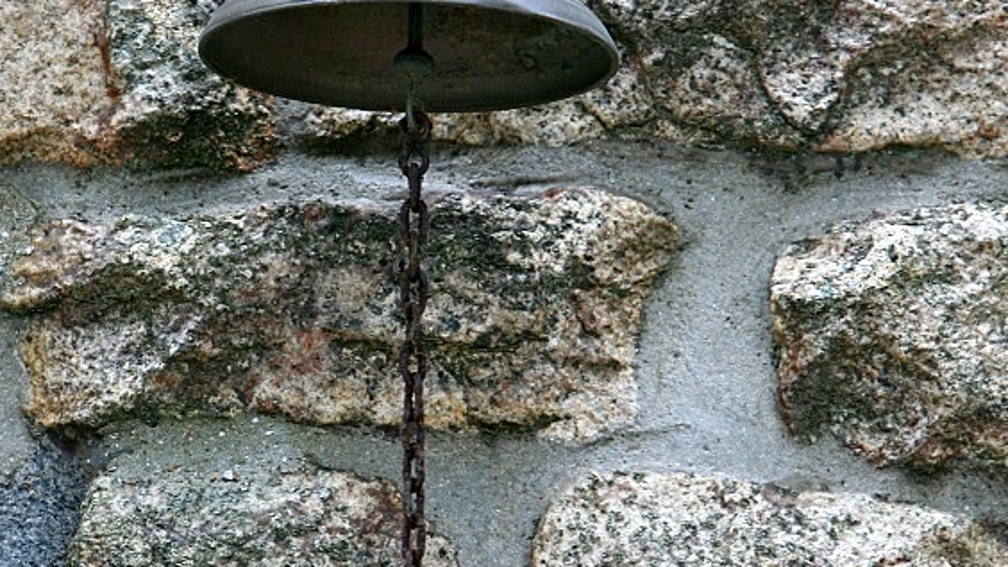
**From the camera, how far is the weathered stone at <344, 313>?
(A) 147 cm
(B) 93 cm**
(A)

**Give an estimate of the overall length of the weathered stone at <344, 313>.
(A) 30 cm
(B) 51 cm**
(A)

